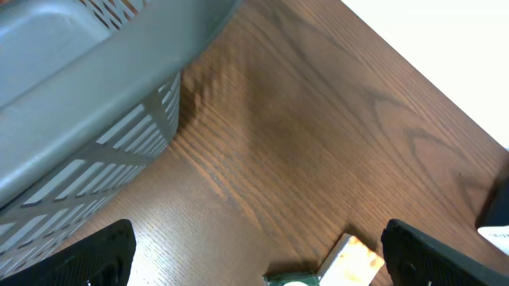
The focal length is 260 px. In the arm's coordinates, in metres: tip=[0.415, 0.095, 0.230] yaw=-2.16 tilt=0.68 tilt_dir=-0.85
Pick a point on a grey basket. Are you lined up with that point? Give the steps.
Grey basket: pixel (89, 114)
Where the gripper would land if it went straight down: (216, 206)
Offset right in the picture ≈ -0.054 m
Offset up in the picture ≈ 0.038 m
Picture right, in the arm's axes = (cos(yaw), sin(yaw)) = (cos(-2.16), sin(-2.16)) = (-0.556, -0.831)
Picture up, in the arm's axes = (-sin(yaw), cos(yaw)) = (0.831, -0.556)
Move = offset right × picture right + offset up × picture up = -0.054 × (-0.556, -0.831) + 0.038 × (0.831, -0.556) = (0.062, 0.024) m
New position = tip + move = (0.415, 0.095) + (0.062, 0.024) = (0.477, 0.119) m
Length of the move = √(0.062² + 0.024²) = 0.066 m
Lined up (within 0.02 m)? 0.066 ≥ 0.02, so no
